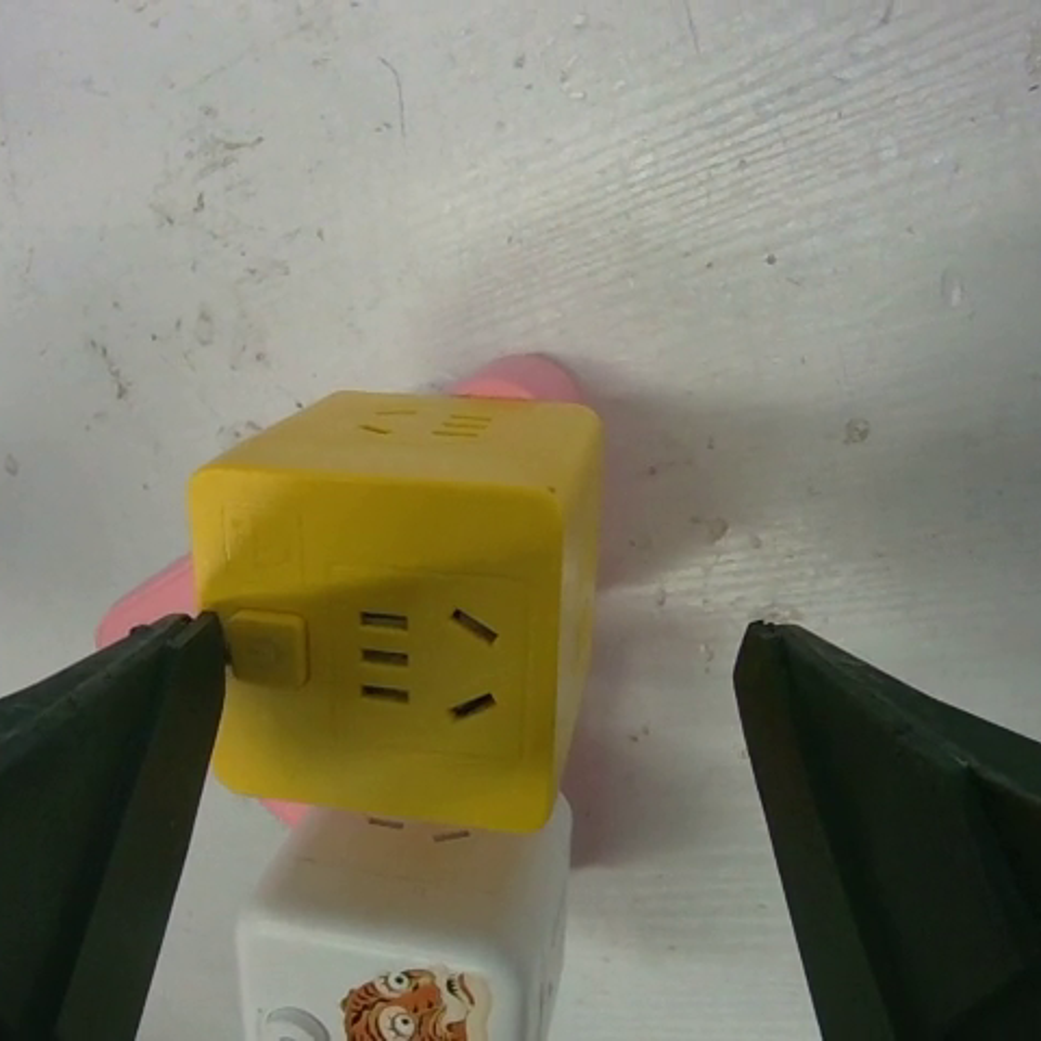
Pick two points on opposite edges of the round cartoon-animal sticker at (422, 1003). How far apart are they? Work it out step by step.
Physical size ≈ 2.8 cm
Opposite edges: (341, 1003), (491, 1003)
Apparent size = 491 − 341 = 150 px
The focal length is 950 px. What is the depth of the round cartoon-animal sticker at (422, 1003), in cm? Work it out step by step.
Distance = focal length × physical size ÷ apparent size = 950 × 2.8 ÷ 150 = 17.7 cm
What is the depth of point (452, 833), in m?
0.188
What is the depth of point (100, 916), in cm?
10.4
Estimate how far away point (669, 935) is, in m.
0.249
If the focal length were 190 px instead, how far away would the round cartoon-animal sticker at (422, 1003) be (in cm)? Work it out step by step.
Distance = focal length × physical size ÷ apparent size = 190 × 2.8 ÷ 150 = 3.5 cm
